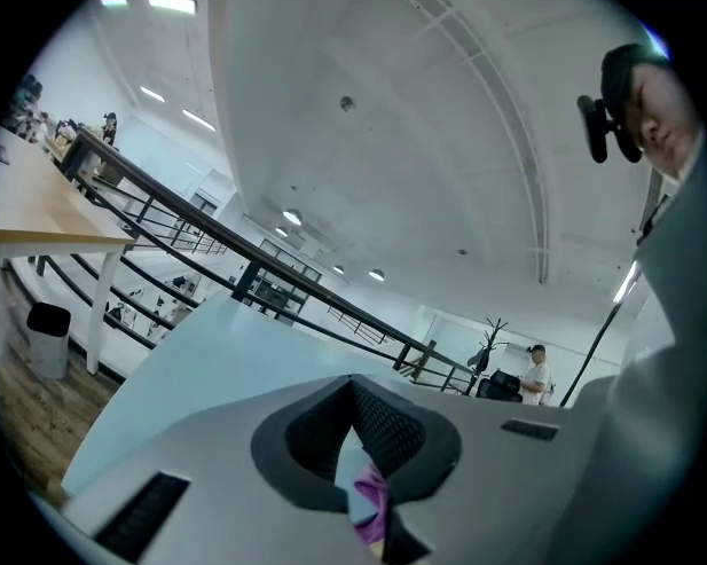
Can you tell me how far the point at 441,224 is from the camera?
3250 millimetres

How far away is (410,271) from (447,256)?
1450 mm

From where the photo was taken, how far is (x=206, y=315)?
417 millimetres

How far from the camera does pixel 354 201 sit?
12.572 feet

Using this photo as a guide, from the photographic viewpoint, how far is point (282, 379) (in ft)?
1.24

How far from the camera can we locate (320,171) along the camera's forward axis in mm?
3367

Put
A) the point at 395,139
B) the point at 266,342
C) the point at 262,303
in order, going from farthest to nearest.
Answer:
1. the point at 395,139
2. the point at 262,303
3. the point at 266,342

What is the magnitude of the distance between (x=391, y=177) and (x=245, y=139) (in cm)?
262.3

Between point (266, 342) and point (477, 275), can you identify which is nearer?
point (266, 342)

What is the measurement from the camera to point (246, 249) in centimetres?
76.8

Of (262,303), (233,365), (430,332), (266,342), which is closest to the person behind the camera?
(233,365)

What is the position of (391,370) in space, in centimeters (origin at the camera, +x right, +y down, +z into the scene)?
(26.1, 61.0, 110.0)

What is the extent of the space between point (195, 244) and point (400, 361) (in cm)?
497.2

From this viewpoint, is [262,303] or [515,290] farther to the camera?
[515,290]

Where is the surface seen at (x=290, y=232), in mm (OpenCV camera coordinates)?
(-2420, -1947, 6309)

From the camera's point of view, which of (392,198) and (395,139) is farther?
(392,198)

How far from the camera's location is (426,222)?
3.43m

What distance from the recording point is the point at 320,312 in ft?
22.74

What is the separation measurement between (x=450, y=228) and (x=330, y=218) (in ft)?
10.47

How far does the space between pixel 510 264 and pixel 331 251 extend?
5.62m

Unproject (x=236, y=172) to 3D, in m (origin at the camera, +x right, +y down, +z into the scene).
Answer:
(-2.463, -2.338, 2.897)

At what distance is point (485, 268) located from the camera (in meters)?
3.59

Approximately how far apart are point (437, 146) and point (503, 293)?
13.360 ft
